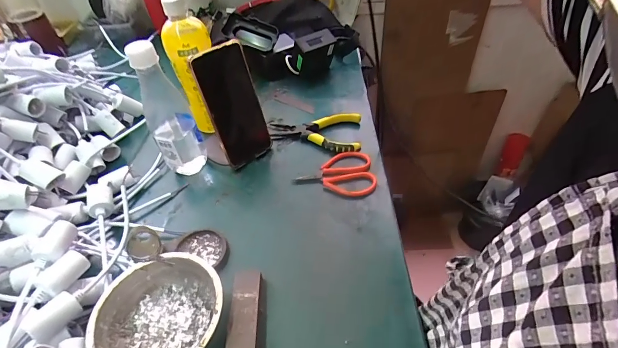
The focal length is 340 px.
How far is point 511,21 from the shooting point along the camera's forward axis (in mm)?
704

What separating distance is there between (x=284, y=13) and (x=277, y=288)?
493 millimetres

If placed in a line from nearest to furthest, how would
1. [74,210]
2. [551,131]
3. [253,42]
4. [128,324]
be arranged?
[128,324], [74,210], [253,42], [551,131]

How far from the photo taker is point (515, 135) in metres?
1.003

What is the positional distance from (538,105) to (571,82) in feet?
0.285

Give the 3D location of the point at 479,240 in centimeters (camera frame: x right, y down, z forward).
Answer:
(55.6, 21.6, 111.6)

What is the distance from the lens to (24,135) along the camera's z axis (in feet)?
1.562

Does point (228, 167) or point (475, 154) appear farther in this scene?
point (475, 154)

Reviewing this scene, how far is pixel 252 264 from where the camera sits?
16.12 inches

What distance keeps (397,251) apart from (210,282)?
21.5 cm

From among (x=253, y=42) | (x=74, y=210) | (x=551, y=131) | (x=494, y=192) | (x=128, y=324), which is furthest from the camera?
(x=494, y=192)

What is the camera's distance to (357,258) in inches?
16.11

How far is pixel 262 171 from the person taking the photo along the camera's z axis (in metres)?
0.506

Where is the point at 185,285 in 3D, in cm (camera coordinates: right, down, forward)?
(-14.0, 12.6, 38.9)

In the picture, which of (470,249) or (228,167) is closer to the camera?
(228,167)

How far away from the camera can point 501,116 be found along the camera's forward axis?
0.953 m

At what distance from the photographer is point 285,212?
0.458 meters

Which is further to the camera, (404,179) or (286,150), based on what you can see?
(404,179)

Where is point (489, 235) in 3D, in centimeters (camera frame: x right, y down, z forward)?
(57.9, 19.9, 109.9)

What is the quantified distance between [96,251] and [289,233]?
0.750ft

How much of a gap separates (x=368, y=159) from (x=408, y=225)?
805 mm

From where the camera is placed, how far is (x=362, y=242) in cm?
42.3

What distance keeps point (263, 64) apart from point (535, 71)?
68.0 cm
